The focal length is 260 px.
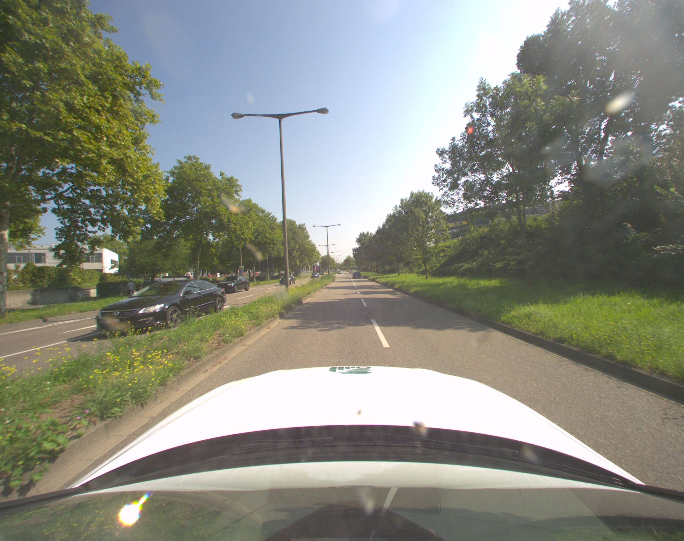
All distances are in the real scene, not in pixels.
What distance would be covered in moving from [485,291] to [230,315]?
11593mm

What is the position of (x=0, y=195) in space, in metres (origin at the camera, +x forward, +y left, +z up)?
(10.99, 14.89, 3.12)

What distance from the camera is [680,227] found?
27.9 feet

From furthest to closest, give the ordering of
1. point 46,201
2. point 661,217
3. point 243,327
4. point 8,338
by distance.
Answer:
1. point 46,201
2. point 661,217
3. point 8,338
4. point 243,327

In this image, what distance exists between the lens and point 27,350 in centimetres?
582

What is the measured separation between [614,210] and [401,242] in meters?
15.2

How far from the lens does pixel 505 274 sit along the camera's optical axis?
56.3ft

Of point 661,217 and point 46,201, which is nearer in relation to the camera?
point 661,217

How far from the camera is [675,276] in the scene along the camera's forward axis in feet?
25.0

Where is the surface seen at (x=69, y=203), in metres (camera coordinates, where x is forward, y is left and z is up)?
(15.21, 16.48, 3.84)

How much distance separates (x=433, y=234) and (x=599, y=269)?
12265 mm

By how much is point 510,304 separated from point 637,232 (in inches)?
319

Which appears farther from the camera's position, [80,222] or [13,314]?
[80,222]

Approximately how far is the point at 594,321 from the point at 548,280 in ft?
30.9

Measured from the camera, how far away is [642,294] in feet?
23.8

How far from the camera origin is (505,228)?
68.2 ft

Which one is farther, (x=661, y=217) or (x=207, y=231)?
(x=207, y=231)

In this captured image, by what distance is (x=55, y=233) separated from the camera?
15246mm

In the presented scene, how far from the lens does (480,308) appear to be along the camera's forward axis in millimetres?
7906

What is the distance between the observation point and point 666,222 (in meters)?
8.78

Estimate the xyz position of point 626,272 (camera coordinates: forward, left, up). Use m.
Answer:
(9.29, -10.15, -0.14)

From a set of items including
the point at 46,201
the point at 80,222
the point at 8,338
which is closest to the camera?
the point at 8,338

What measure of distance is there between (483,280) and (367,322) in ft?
43.6
